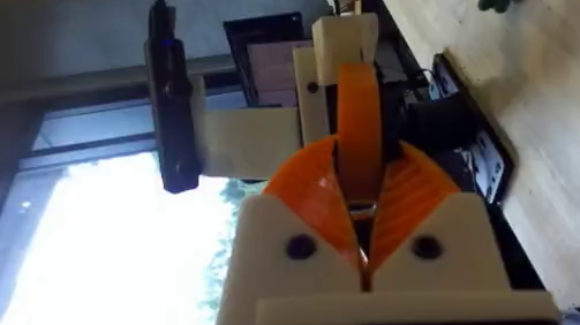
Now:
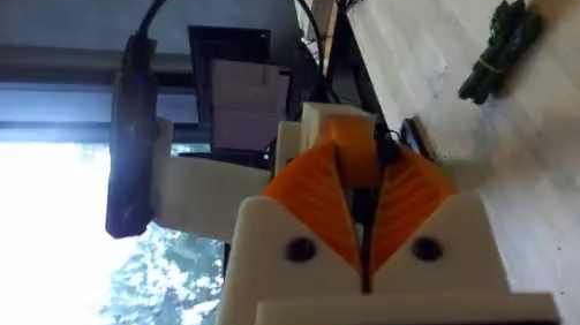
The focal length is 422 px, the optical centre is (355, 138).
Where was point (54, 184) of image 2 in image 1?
[134, 194]
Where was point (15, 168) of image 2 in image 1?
[99, 184]
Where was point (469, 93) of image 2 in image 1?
[490, 4]
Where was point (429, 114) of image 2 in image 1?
[457, 42]
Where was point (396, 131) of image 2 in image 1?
[428, 69]
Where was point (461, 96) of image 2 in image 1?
[482, 8]
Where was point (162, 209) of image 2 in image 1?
[208, 159]
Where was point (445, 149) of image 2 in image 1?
[477, 72]
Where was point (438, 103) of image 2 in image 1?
[464, 27]
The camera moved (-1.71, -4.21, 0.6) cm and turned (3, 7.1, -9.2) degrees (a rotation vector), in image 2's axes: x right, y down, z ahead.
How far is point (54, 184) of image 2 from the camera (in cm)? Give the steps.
Match in image 1: (134, 194)
Lens distortion: small
Without the rotation = (134, 194) rotated by (-3, -7.1, 9.2) degrees = (52, 178)
Disparity in y = 178 - 184 = -6 px, too small to triangulate
Depth ≈ 287.6 cm
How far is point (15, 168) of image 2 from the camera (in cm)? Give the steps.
Match in image 1: (99, 184)
Lens distortion: small
Without the rotation = (99, 184) rotated by (-3, -7.1, 9.2) degrees = (13, 162)
Disparity in y = 162 - 168 = -6 px, too small to triangulate
Depth ≈ 284.5 cm
